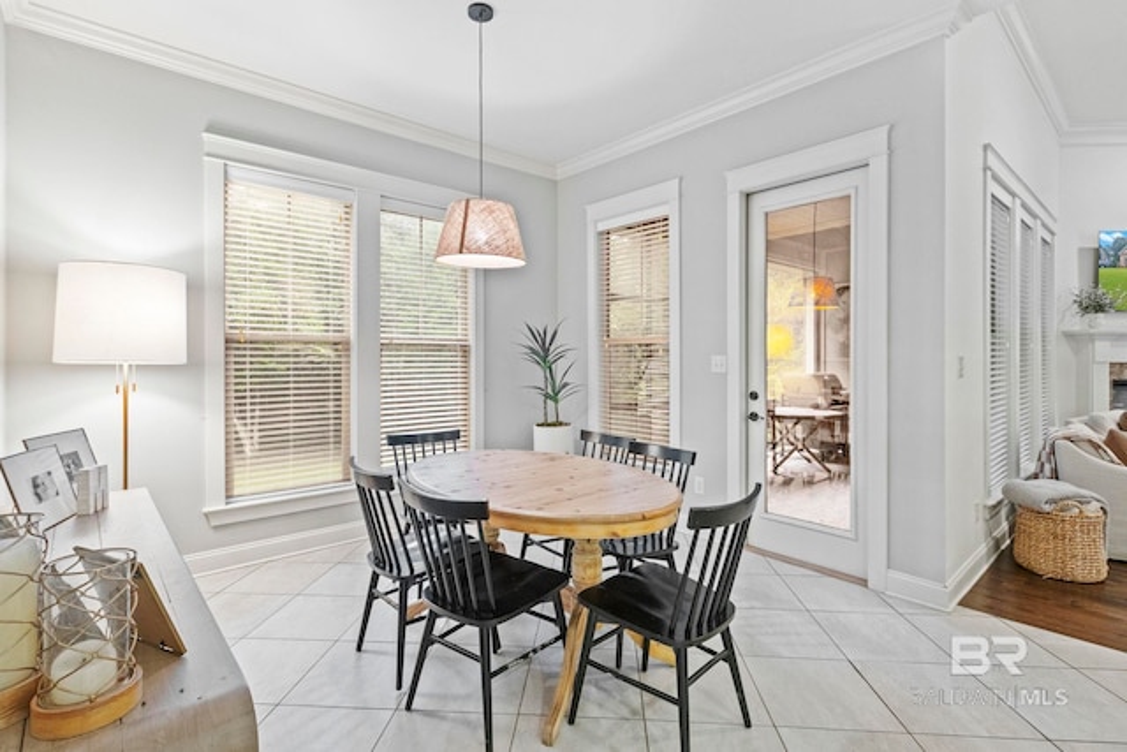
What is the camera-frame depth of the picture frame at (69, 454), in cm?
216.2
